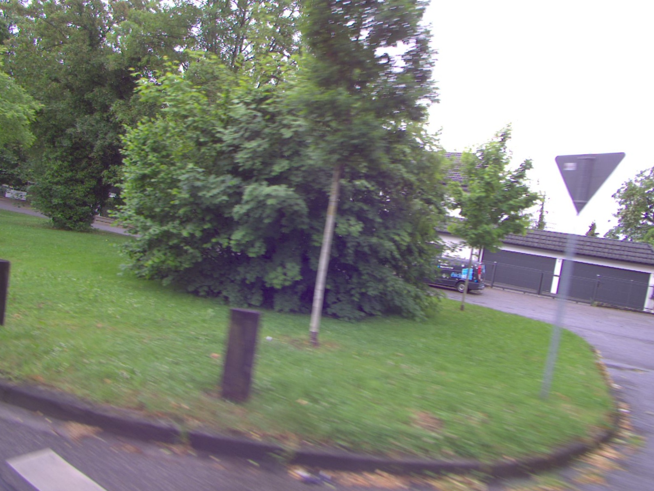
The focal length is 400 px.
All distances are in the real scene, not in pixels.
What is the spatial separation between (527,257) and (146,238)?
29.0 meters

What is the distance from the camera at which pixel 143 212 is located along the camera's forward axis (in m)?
9.74

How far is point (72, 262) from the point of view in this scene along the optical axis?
12.1 meters

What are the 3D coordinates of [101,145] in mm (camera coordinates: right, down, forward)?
(-12169, -5170, 22013)

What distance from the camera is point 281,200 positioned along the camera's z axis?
302 inches

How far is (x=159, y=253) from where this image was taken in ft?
28.7

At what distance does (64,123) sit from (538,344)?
26.5 meters

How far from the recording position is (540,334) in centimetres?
1114

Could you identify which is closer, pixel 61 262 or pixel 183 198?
pixel 183 198

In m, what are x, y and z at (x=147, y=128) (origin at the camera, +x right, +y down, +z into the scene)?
(-4.23, -2.64, 9.63)

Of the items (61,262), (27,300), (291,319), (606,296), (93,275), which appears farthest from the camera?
(606,296)

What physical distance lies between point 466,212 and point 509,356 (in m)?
7.51

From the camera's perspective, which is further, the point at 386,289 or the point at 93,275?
the point at 93,275

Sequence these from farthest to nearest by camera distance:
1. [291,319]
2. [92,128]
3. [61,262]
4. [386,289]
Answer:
[92,128] → [61,262] → [386,289] → [291,319]

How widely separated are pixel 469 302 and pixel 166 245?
1321 centimetres

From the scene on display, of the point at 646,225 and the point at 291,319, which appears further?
the point at 646,225

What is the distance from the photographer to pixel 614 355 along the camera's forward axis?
412 inches

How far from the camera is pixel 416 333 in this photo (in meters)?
8.66

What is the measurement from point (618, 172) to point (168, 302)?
7.52m

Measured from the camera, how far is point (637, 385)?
24.2ft

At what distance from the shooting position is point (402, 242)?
963 cm

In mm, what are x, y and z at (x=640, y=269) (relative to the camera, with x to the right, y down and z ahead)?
(20905, 1565, 26654)

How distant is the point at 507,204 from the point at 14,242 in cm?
1729
